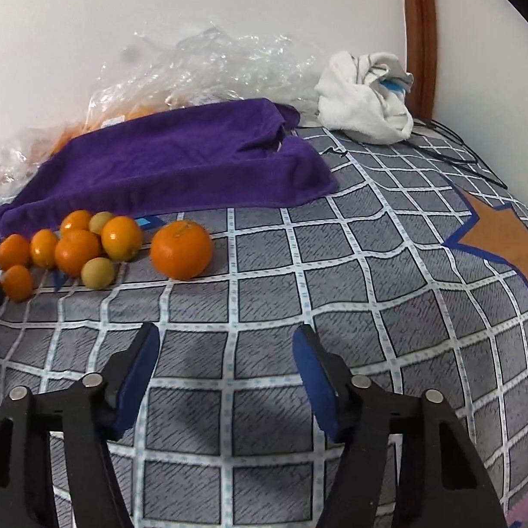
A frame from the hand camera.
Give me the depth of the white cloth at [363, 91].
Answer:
I'd estimate 236 millimetres.
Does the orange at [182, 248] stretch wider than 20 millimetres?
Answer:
Yes
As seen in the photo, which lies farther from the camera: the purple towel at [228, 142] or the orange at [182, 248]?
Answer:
The purple towel is the farther one.
